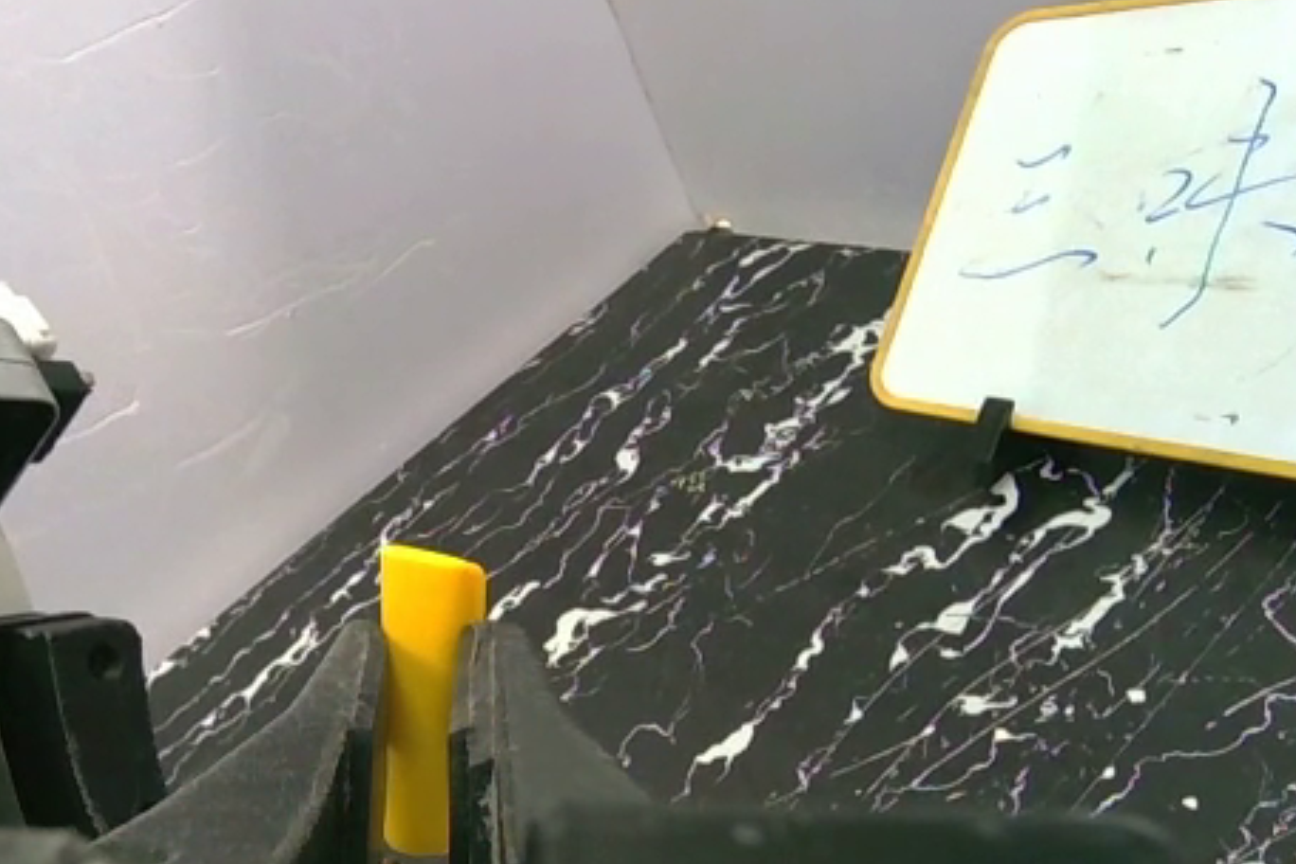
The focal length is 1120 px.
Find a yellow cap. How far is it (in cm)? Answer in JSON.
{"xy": [430, 592], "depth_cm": 14.2}
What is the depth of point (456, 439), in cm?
79.1
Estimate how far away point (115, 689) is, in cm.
21.9
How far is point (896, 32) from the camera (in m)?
0.645
